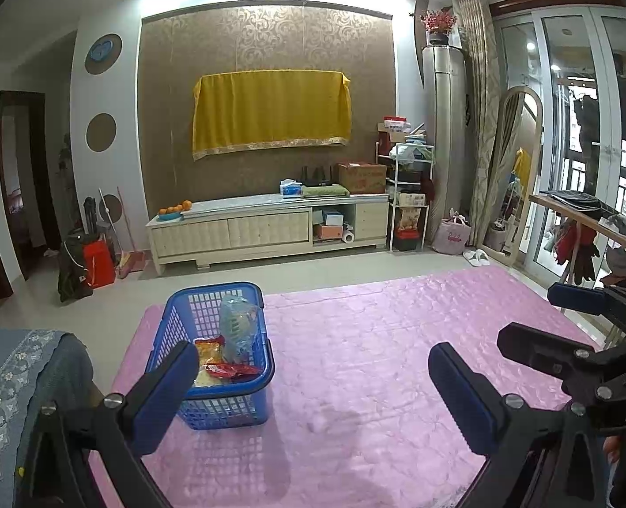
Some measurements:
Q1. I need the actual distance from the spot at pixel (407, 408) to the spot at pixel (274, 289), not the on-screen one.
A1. Approximately 121.0 cm

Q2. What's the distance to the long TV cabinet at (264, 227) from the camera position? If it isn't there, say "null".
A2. Approximately 172.9 cm

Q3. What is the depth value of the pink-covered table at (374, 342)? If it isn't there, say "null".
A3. Approximately 52.0 cm

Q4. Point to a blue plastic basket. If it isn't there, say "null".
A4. (220, 408)

